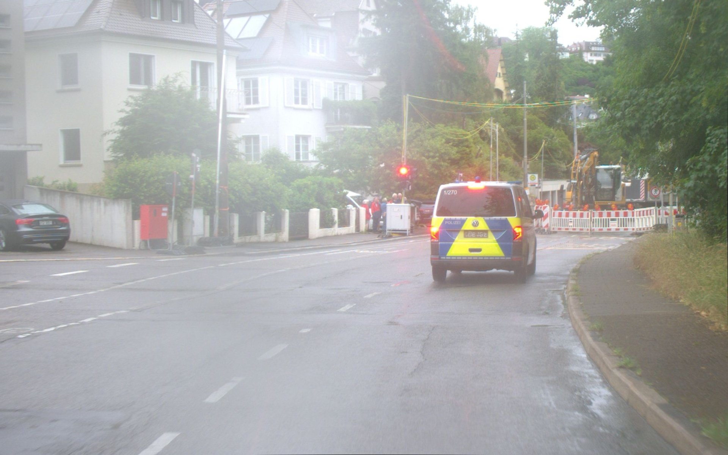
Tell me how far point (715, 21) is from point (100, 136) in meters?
34.2

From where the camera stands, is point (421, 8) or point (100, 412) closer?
point (100, 412)

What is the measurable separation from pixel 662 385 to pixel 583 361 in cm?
300

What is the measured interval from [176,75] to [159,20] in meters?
2.37

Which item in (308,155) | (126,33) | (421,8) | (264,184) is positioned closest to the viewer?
(264,184)

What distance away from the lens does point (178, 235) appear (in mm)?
37303

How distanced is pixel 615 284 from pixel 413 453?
49.0 ft

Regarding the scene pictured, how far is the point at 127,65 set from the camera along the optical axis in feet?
170

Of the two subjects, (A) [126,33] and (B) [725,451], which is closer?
(B) [725,451]

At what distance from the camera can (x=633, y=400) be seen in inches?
399

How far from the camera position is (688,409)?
8905 mm

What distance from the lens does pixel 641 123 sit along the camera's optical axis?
843 inches

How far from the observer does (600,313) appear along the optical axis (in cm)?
1660

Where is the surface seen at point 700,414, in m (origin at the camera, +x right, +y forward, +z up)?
(2.29, 8.79, -1.28)

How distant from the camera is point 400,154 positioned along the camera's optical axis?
61658 millimetres

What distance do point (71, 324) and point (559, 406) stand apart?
8399mm

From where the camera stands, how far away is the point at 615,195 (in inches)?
2276

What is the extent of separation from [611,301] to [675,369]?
7.70m

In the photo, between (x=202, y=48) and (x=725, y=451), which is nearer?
(x=725, y=451)

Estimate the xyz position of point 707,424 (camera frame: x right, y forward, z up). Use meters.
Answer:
(2.18, 8.17, -1.26)

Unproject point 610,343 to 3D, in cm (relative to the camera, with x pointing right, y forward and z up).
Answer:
(249, 1302, -120)

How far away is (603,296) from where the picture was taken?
1955cm

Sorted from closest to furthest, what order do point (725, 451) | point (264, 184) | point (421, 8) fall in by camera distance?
point (725, 451)
point (264, 184)
point (421, 8)
